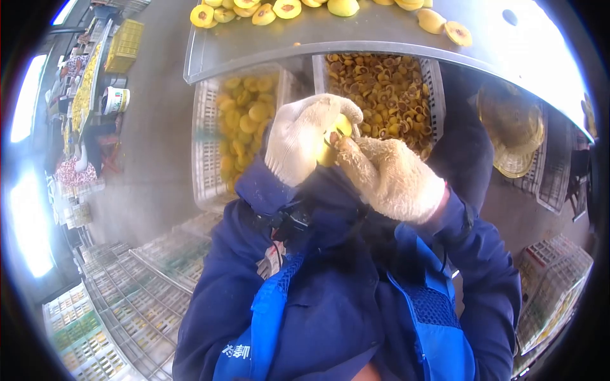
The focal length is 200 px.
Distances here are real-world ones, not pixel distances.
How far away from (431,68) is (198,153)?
832 mm

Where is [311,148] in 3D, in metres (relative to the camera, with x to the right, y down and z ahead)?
(0.007, -0.039, 0.191)

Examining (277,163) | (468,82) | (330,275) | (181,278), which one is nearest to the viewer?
(277,163)

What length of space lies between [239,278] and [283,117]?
0.770ft

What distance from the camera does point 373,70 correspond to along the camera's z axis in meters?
0.521

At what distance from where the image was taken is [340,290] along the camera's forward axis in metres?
0.231

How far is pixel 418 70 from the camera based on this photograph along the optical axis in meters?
0.470

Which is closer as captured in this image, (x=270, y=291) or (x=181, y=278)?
(x=270, y=291)

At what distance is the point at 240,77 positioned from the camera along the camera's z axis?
2.064 ft

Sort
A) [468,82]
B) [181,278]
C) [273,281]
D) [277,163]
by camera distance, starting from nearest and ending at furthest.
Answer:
1. [277,163]
2. [273,281]
3. [181,278]
4. [468,82]

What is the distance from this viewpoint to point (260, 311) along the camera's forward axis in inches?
7.25

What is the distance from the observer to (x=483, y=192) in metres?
0.290

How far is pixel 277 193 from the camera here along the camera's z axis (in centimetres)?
23.5

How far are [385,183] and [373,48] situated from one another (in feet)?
0.876

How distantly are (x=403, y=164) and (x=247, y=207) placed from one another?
0.668 feet

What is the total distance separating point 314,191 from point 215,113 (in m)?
0.592

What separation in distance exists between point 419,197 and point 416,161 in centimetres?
4.1

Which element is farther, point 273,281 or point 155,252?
point 155,252

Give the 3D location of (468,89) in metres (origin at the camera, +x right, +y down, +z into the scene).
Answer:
(0.697, -0.414, 0.526)

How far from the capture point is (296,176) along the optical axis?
0.217 m

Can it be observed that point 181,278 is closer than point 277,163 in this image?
No

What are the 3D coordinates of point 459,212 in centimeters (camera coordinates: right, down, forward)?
(18.1, 2.9, 17.4)

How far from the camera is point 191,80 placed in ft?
1.256
